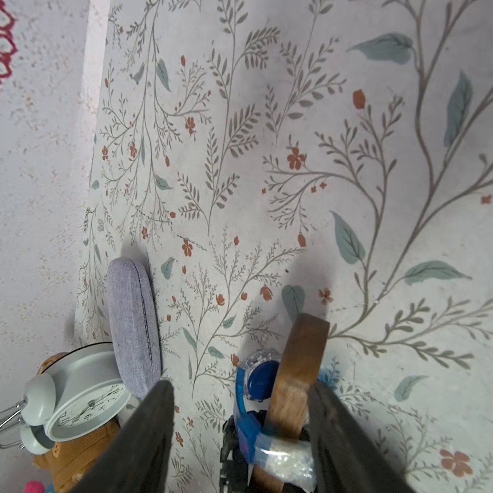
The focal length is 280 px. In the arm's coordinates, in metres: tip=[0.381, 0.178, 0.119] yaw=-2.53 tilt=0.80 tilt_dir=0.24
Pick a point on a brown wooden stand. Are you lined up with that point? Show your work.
Brown wooden stand: at (302, 355)
Where the gripper would land if lowered straight down: (360, 305)
Error right in the image ≈ -0.008 m
Error up in the image ≈ -0.011 m
Image right, in the arm's axes = (cos(yaw), sin(yaw)) = (cos(-2.53), sin(-2.53)) = (-0.819, -0.574)
Image up, in the arm's axes = (-sin(yaw), cos(yaw)) = (0.574, -0.819)
Move = error right × image right + error up × image up = -0.008 × (-0.819, -0.574) + (-0.011) × (0.574, -0.819) = (0.000, 0.014) m
Target = tip + move = (0.381, 0.178) + (0.000, 0.014) = (0.381, 0.192) m
Distance to move = √(0.000² + 0.014²) = 0.014 m
Lined up (within 0.02 m)? 0.014 < 0.02, so yes
